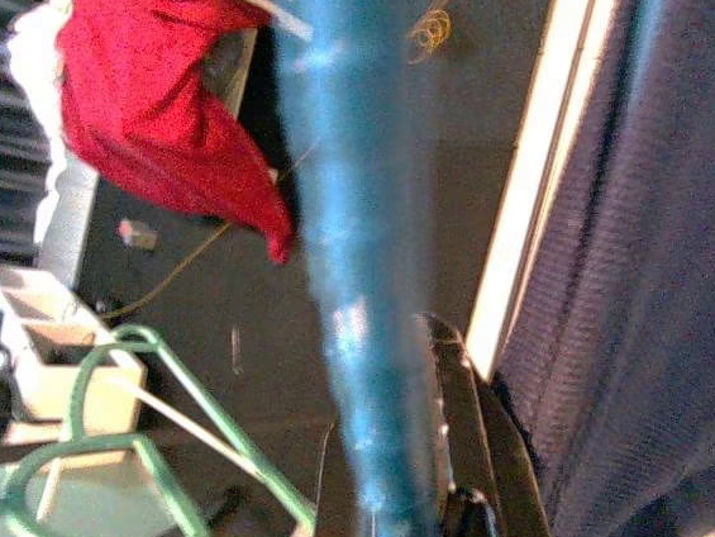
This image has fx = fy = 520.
Operator: what depth is the surface at 613,118 at
(in cm) Round it.
Robot: 7 cm
Operator: Estimate the camera's range to the surface at 108,18. (in cm) Round it.
Robot: 122 cm
Operator: What distance is there between the surface at 548,247 and the surface at 184,22? (in cm) Round it.
Robot: 121 cm
Operator: Farther one, the surface at 70,90 or the surface at 184,22?
Robot: the surface at 70,90
Operator: Please tell me the depth of the surface at 333,486 as seen from the camera. (in cm) Round it.
Robot: 7 cm
Operator: does the surface at 548,247 sit closer to the lens than the surface at 28,51 does
Robot: yes
Operator: distance from the surface at 70,90 to the surface at 28,51? (in cm) Round it.
Robot: 19 cm
Operator: From the surface at 108,18, how far is the surface at 613,118? (in cm) Round it.
Robot: 142 cm
